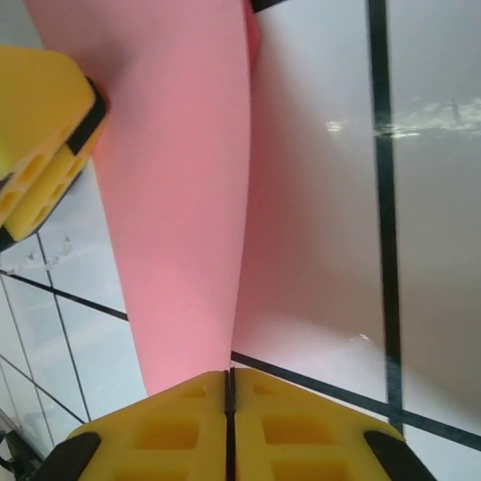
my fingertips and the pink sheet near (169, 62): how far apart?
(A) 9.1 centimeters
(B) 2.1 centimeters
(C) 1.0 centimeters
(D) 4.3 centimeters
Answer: (A) 9.1 centimeters
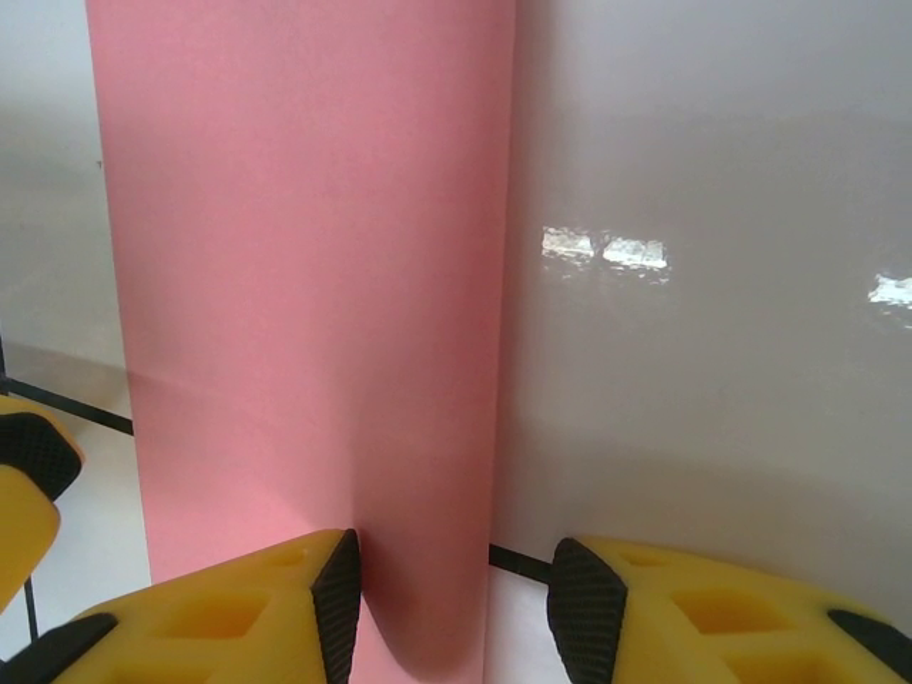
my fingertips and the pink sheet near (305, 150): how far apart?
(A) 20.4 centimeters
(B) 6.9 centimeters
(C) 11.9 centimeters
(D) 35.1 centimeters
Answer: (B) 6.9 centimeters
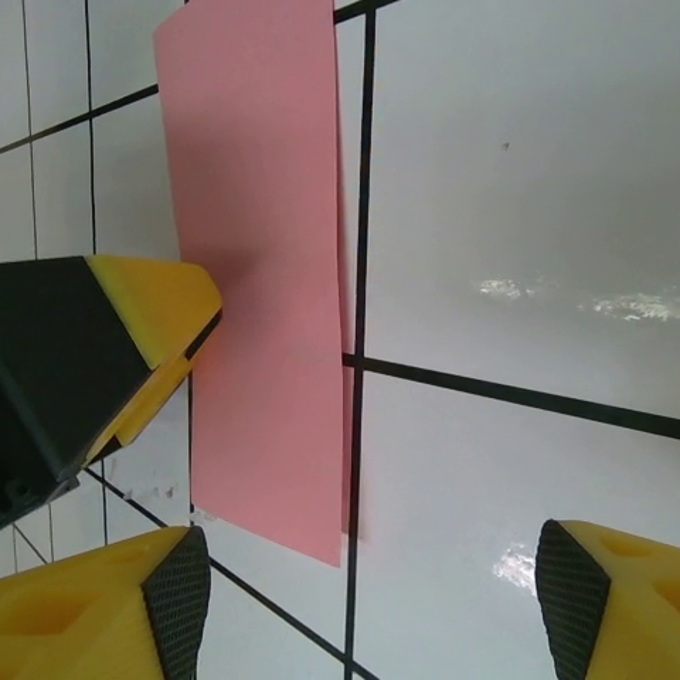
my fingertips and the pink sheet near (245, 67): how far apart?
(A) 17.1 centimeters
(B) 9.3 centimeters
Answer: (A) 17.1 centimeters
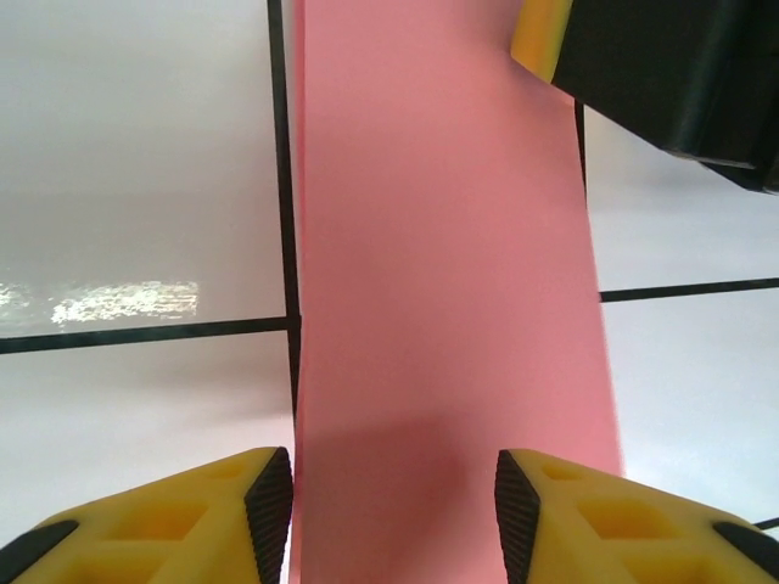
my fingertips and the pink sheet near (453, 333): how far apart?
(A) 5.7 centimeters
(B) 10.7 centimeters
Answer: (A) 5.7 centimeters
